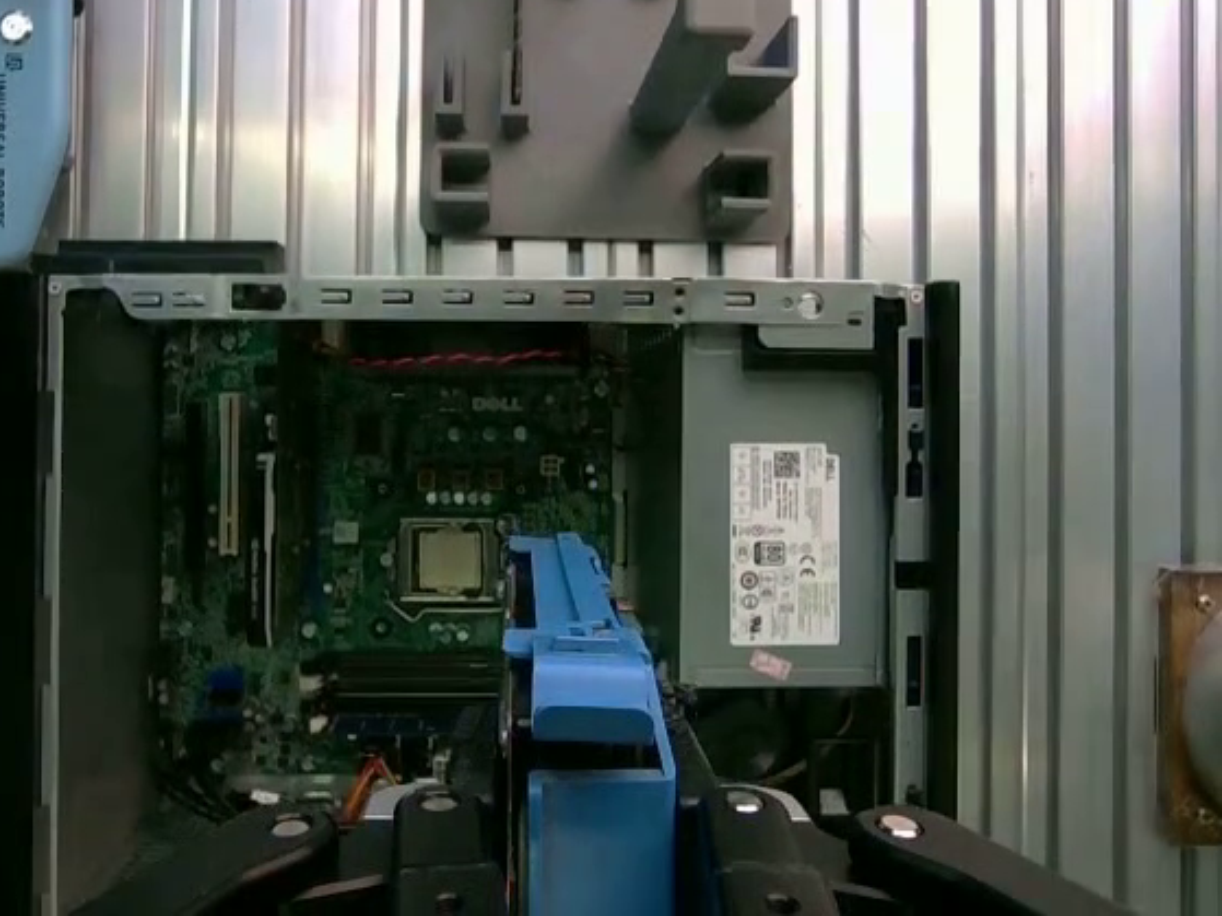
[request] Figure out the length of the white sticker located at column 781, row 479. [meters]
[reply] 0.077 meters
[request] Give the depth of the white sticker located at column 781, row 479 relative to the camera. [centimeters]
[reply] 33.2 centimeters
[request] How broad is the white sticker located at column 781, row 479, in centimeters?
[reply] 4.1 centimeters
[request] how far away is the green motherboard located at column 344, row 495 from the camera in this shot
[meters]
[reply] 0.468 meters
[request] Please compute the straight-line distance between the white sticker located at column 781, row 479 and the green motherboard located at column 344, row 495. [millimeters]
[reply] 238 millimeters
